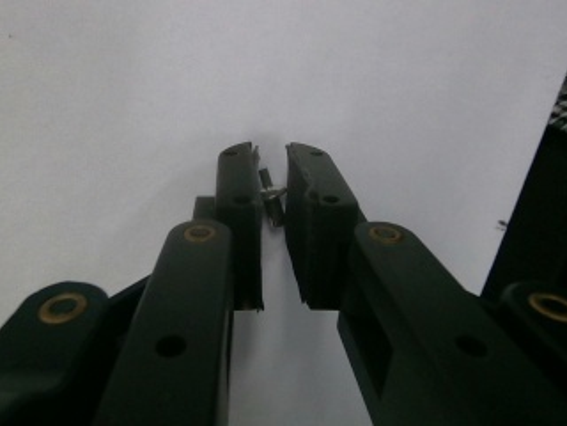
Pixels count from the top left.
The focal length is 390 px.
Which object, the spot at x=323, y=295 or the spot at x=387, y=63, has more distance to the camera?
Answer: It's the spot at x=387, y=63.
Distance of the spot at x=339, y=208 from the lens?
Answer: Somewhere near 3.3 in.
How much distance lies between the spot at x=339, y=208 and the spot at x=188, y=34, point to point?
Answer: approx 2.7 in
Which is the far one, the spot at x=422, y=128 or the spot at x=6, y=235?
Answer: The more distant is the spot at x=422, y=128.
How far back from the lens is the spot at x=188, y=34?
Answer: Its depth is about 4.3 in.
